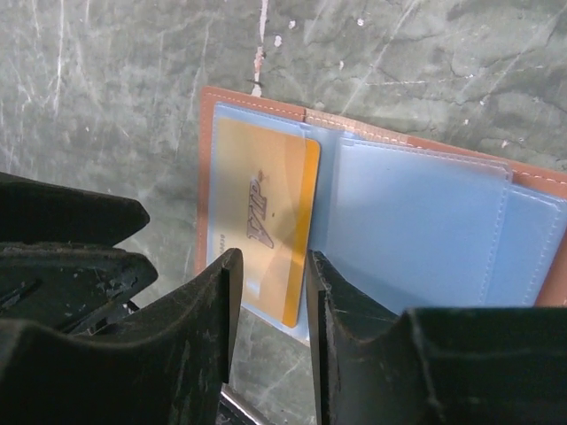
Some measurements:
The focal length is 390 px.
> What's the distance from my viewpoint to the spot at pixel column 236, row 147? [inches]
Approximately 6.6 in.
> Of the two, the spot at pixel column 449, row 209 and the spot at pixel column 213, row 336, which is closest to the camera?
The spot at pixel column 213, row 336.
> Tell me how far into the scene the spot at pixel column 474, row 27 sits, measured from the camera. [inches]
Approximately 4.3 in.
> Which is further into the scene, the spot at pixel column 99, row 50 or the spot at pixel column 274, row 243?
The spot at pixel column 99, row 50.
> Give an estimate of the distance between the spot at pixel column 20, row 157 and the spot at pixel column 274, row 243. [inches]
Approximately 12.4 in.
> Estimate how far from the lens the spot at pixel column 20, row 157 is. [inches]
Approximately 14.2 in.
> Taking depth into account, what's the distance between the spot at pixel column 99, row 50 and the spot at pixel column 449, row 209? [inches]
Approximately 8.7 in.
